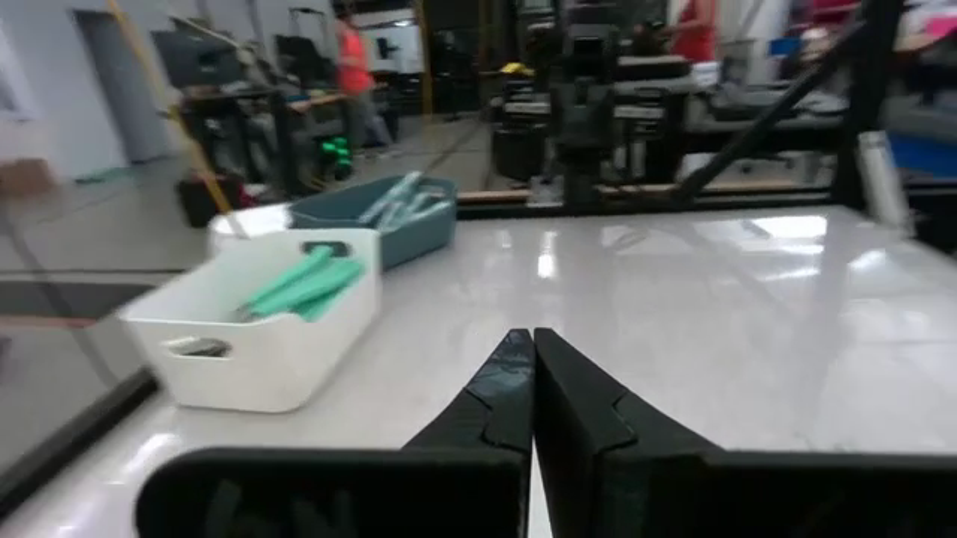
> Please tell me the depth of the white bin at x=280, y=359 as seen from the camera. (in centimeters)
About 34.9 cm.
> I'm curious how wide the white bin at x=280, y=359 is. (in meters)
About 0.202 m.
